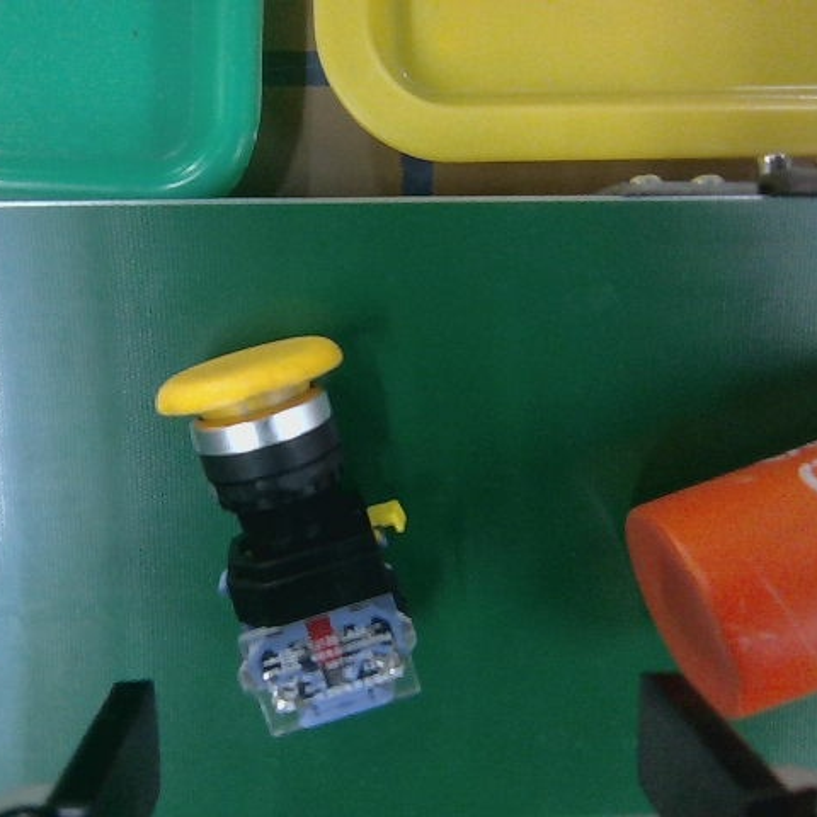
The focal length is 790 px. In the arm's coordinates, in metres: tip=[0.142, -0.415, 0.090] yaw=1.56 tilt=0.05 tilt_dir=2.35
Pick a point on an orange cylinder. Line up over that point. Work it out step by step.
Orange cylinder: pixel (773, 581)
Where the gripper would land: (391, 690)
Gap right in the image ≈ 0.069 m
Gap up in the image ≈ 0.027 m
Image right, in the arm's axes = (cos(yaw), sin(yaw)) = (cos(1.56), sin(1.56)) = (0.011, 1.000)
Image up, in the arm's axes = (-sin(yaw), cos(yaw)) = (-1.000, 0.011)
Move = gap right · image right + gap up · image up = 0.069 · (0.011, 1.000) + 0.027 · (-1.000, 0.011) = (-0.026, 0.069) m
New position = tip + move = (0.142, -0.415) + (-0.026, 0.069) = (0.116, -0.346) m
Length of the move = √((-0.026)² + 0.069²) = 0.074 m
Already lined up (within 0.02 m)? 0.074 ≥ 0.02, so no
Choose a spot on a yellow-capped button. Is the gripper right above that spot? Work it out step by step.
Yellow-capped button: pixel (293, 530)
Where the gripper would land: (391, 690)
Gap right in the image ≈ -0.019 m
Gap up in the image ≈ 0.034 m
Image right, in the arm's axes = (cos(yaw), sin(yaw)) = (cos(1.56), sin(1.56)) = (0.011, 1.000)
Image up, in the arm's axes = (-sin(yaw), cos(yaw)) = (-1.000, 0.011)
Move = gap right · image right + gap up · image up = -0.019 · (0.011, 1.000) + 0.034 · (-1.000, 0.011) = (-0.034, -0.019) m
New position = tip + move = (0.142, -0.415) + (-0.034, -0.019) = (0.108, -0.434) m
Length of the move = √((-0.034)² + (-0.019)²) = 0.039 m
Lined up (within 0.02 m)? 0.039 ≥ 0.02, so no
